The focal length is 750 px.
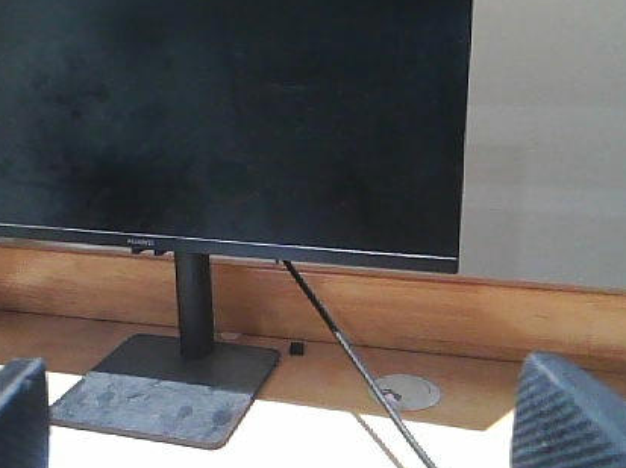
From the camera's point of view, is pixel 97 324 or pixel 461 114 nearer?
pixel 461 114

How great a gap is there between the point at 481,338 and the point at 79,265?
1.510 ft

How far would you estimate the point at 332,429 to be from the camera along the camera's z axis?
0.655m

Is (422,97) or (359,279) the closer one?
(422,97)

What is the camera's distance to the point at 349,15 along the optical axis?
551 mm

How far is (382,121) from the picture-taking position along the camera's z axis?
56.3 centimetres

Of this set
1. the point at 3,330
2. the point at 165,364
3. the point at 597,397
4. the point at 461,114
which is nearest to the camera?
the point at 597,397

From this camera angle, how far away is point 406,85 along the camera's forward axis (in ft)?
1.811

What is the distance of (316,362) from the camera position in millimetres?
773

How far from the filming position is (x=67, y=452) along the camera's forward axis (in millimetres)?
616

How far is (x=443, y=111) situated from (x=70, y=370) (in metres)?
0.464

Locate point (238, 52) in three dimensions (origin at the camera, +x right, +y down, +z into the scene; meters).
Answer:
(-0.057, -0.141, 0.580)

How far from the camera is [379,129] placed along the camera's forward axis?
56.6cm

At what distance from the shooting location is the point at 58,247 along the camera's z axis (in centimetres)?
87.9

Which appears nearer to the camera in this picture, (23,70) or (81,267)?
(23,70)

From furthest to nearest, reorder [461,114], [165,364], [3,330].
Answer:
[3,330] → [165,364] → [461,114]

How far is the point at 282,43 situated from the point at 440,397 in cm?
35.5

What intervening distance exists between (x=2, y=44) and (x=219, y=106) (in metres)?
0.202

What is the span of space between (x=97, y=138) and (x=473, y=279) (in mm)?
393

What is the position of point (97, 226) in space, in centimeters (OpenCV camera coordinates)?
(-18.8, -0.7, 65.2)

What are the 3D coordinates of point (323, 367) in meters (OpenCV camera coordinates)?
(0.011, 0.136, 0.765)

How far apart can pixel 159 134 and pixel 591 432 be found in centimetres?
55.1

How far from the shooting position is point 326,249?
59.9cm
